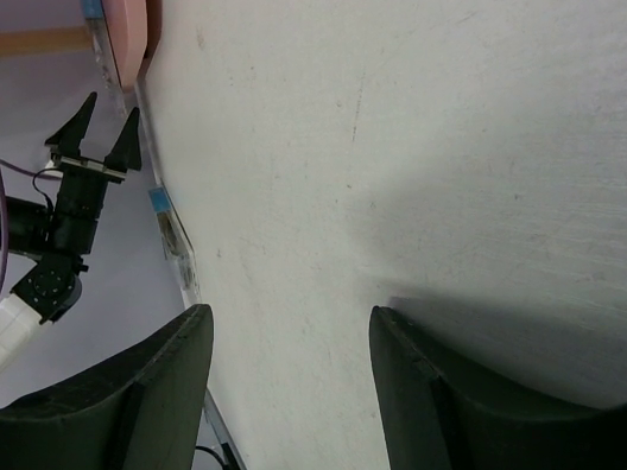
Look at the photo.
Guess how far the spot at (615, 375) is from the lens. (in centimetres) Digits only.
8.0
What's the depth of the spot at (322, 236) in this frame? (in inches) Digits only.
7.2
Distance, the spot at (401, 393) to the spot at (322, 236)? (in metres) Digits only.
0.089
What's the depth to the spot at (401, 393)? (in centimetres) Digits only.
10.2
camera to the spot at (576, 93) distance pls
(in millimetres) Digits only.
76
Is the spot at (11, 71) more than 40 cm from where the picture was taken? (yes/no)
yes
